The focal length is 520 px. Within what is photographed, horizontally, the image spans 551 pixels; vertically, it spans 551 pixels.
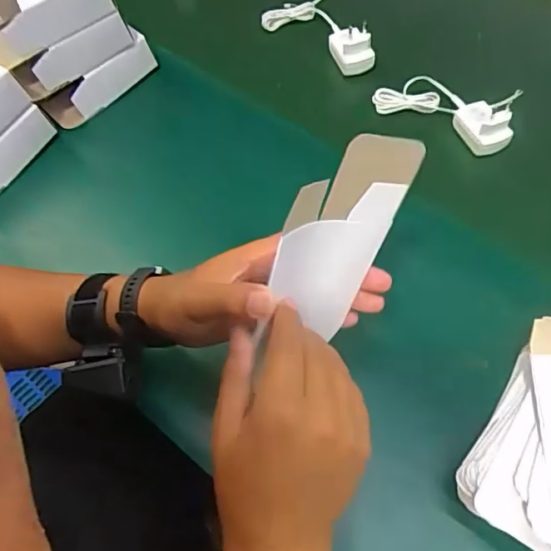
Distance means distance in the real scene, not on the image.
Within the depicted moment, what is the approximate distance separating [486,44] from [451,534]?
688 millimetres

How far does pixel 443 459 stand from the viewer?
439 millimetres

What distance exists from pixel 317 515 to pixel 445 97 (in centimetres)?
51.4

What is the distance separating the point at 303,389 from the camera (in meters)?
0.28

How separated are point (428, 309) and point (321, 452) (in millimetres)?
264

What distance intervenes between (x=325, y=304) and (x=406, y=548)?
20.1cm

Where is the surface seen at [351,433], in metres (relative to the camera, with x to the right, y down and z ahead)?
(0.043, 0.089, 0.290)

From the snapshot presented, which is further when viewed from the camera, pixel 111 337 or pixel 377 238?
pixel 111 337

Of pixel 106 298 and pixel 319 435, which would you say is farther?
pixel 106 298

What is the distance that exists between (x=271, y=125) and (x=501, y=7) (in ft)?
1.30

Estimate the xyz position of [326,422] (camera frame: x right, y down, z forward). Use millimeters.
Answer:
(28, 79, 279)

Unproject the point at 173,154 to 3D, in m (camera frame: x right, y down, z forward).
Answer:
(-0.130, -0.155, 0.660)

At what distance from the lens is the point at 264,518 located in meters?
0.27

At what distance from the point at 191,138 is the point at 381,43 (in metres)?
0.37

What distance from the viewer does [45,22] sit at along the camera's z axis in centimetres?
56.7

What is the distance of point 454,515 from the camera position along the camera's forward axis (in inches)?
16.28

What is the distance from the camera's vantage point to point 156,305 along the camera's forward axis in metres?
0.35

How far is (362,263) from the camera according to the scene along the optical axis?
0.37 metres

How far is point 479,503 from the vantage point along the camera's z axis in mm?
362

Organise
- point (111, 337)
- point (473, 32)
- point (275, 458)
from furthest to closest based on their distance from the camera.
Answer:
point (473, 32)
point (111, 337)
point (275, 458)

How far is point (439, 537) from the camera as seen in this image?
405mm

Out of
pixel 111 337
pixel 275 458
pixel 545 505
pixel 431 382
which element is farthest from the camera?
pixel 431 382

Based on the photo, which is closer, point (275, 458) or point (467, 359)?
point (275, 458)
